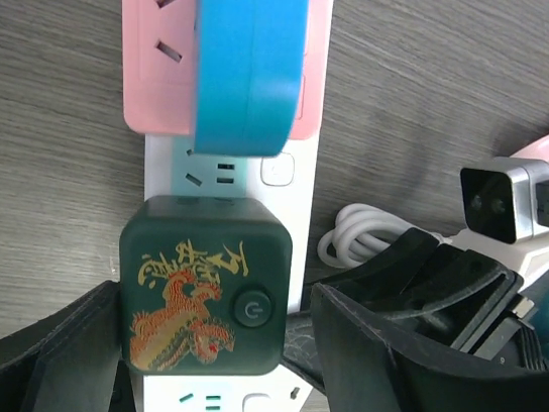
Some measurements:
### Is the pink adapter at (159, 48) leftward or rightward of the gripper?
left

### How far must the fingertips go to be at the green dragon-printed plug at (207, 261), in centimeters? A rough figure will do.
3

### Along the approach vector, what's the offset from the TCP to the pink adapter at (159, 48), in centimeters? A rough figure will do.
4

